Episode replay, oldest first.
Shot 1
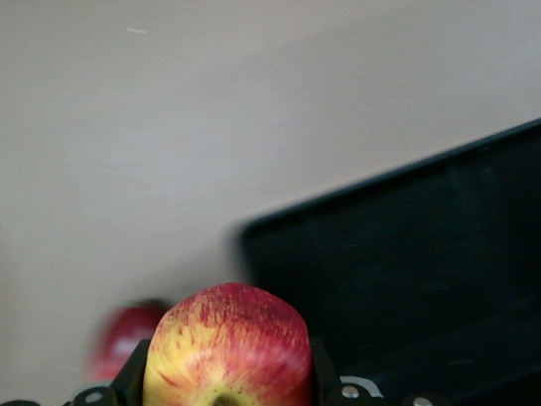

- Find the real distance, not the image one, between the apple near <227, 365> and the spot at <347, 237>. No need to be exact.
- It's about 24 cm.
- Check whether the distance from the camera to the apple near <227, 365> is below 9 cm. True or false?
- False.
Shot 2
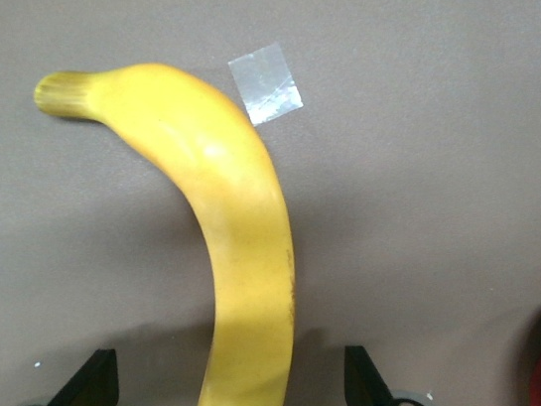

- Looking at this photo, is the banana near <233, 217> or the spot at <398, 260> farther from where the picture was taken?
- The spot at <398, 260> sits farther back.
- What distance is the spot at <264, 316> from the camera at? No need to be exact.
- Depth: 14 cm.
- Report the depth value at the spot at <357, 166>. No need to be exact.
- Looks like 17 cm.
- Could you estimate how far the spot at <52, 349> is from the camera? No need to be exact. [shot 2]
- Close to 17 cm.
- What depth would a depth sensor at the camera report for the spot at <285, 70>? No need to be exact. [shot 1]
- Estimated at 34 cm.
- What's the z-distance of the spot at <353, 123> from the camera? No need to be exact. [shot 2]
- Estimated at 17 cm.
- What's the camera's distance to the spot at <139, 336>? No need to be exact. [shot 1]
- It's about 28 cm away.
